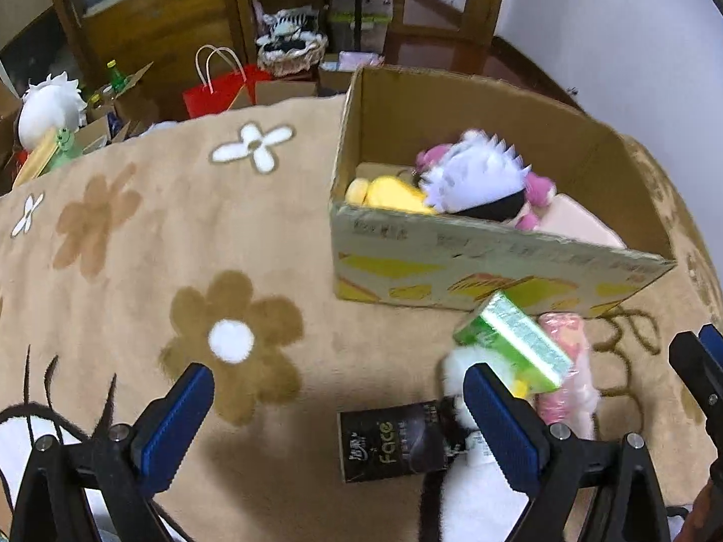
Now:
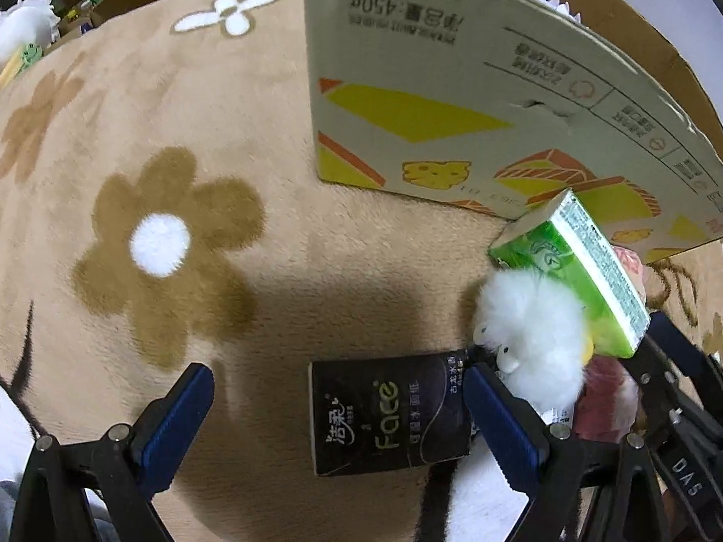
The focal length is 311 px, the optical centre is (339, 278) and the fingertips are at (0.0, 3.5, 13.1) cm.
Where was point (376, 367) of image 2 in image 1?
[378, 414]
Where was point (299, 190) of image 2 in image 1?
[325, 304]
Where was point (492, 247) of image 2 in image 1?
[455, 331]
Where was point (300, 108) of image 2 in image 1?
[321, 243]
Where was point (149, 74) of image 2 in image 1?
[200, 202]
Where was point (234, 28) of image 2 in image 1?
[262, 164]
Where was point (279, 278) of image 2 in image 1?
[316, 362]
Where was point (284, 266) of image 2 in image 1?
[318, 354]
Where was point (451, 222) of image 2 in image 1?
[424, 319]
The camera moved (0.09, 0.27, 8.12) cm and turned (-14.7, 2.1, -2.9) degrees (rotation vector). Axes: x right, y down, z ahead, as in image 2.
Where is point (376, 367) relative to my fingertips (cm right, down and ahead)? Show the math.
Match in image 1: (378, 414)
Lens distortion: too large to triangulate
Estimated depth ≈ 11.1 cm
Right of the camera = (x − centre x) × depth / focal length = (376 − 339) × 11.1 / 311 = 1.3 cm
Down from the camera = (y − centre y) × depth / focal length = (367 − 278) × 11.1 / 311 = 3.2 cm
Offset = (right, down, depth) − fingertips = (1.3, 3.2, 11.1) − (0.0, 3.5, 13.1) = (1.3, -0.3, -2.0) cm
If I closed now, would that point be between the fingertips? yes
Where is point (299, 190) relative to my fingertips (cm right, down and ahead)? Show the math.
Match in image 1: (325, 304)
Lens distortion: too large to triangulate
Estimated depth ≈ 14.6 cm
Right of the camera ≈ -1.9 cm
Down from the camera ≈ -4.3 cm
Offset = (right, down, depth) − fingertips = (-1.9, -4.3, 14.6) − (0.0, 3.5, 13.1) = (-1.9, -7.8, 1.5) cm
If I closed now, would that point be between the fingertips? no
